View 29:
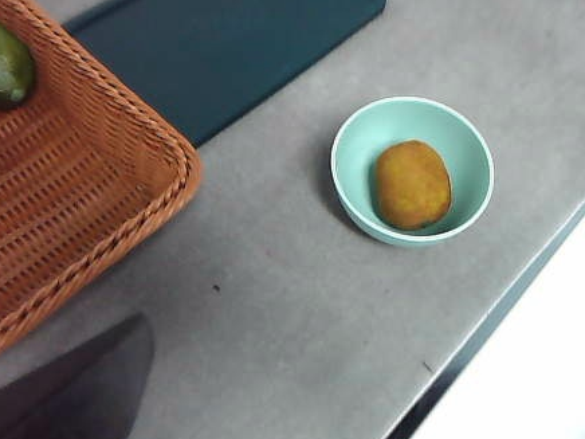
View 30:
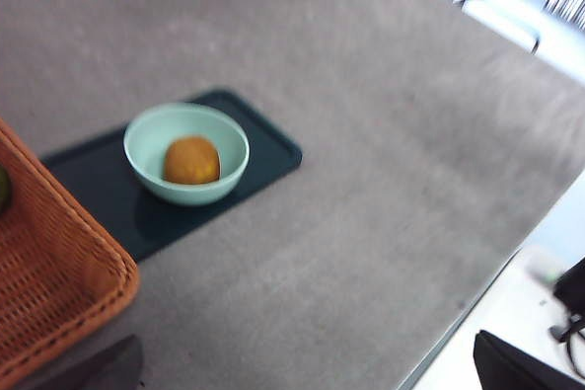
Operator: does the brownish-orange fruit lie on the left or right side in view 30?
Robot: left
